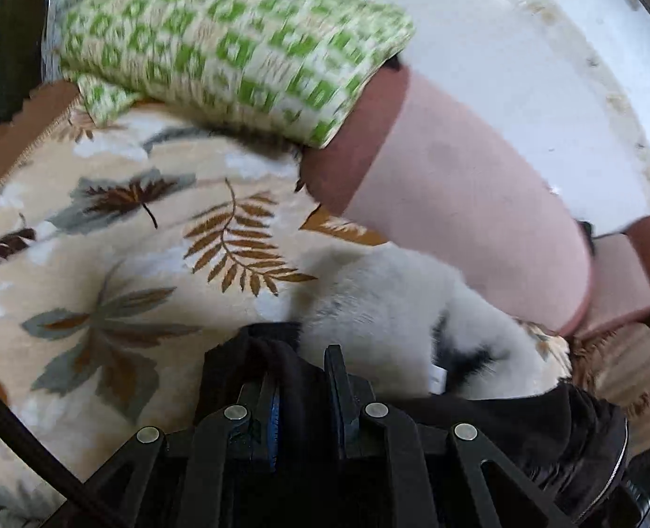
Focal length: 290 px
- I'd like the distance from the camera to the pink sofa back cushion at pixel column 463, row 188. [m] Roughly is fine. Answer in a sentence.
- That's 0.41m.
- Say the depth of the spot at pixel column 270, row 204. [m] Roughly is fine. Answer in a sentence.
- I'd estimate 0.36m.
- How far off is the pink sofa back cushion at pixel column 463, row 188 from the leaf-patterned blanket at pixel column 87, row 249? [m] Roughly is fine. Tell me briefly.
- ~0.50m
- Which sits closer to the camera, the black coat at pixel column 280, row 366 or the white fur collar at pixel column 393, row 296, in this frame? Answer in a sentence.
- The black coat is nearer.
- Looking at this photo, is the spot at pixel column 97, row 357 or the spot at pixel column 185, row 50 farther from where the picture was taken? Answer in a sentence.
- The spot at pixel column 185, row 50 is farther.
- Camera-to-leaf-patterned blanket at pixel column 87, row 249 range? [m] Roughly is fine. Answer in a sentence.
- It's roughly 0.22m from the lens.
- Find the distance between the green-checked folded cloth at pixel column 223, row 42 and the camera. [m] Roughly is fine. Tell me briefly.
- Roughly 0.23m from the viewpoint.
